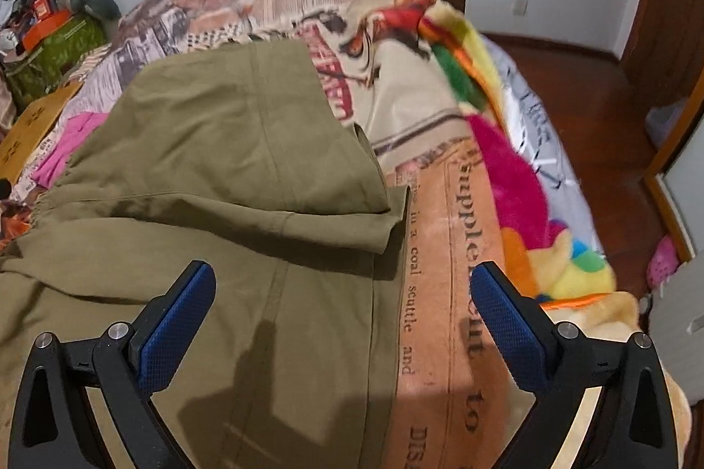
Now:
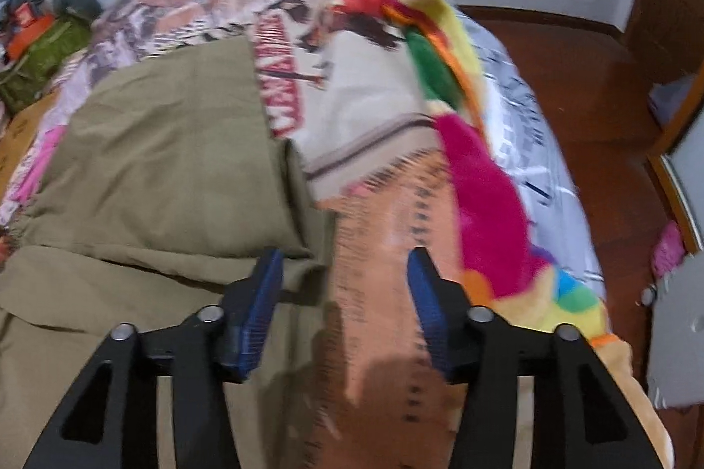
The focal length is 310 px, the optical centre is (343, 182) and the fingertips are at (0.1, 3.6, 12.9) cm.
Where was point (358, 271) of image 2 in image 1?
[412, 230]
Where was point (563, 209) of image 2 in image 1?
[569, 195]
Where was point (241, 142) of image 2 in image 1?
[313, 120]
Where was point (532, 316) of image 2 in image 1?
[555, 266]
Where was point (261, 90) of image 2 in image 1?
[316, 84]
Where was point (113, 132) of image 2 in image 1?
[181, 99]
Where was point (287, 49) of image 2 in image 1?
[330, 54]
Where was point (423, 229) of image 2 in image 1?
[466, 197]
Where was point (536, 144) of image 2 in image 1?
[546, 142]
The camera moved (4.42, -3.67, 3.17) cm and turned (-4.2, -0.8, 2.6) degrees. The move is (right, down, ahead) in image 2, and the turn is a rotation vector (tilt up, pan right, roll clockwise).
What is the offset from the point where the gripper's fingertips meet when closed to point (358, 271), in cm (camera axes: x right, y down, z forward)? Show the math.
Match in image 1: (412, 230)
Lens distortion: small
Without the rotation = (412, 230) rotated by (4.2, 0.8, -2.6) degrees = (418, 204)
Disparity in y = 204 − 271 = -67 px
Pixels from centre = 204 − 182 = 22 px
Depth = (focal length × move down − pixels from centre × move ahead) / disparity = (310 × (-3.67) − 22 × 3.17) / (-67) = (-1137.7 − 69.74) / (-67) = -1207.44 / (-67) = 18.0 cm
Right of the camera = (x − centre x) × depth / focal length = (358 − 343) × 18.0 / 310 = 0.9 cm
Down from the camera = (y − centre y) × depth / focal length = (271 − 182) × 18.0 / 310 = 5.2 cm
From the fingertips = (right, down, depth) − fingertips = (0.9, 5.2, 18.0) − (0.1, 3.6, 12.9) = (0.8, 1.6, 5.1) cm
If I closed now, would that point be between the fingertips? no
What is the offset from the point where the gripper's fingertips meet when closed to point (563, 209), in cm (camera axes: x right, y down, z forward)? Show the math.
Match in image 1: (569, 195)
Lens distortion: too large to triangulate
Estimated depth ≈ 20.9 cm
Right of the camera ≈ 18.3 cm
Down from the camera ≈ 2.2 cm
From the fingertips = (right, down, depth) − fingertips = (18.3, 2.2, 20.9) − (0.1, 3.6, 12.9) = (18.2, -1.4, 8.0) cm
If I closed now, would that point be between the fingertips? no
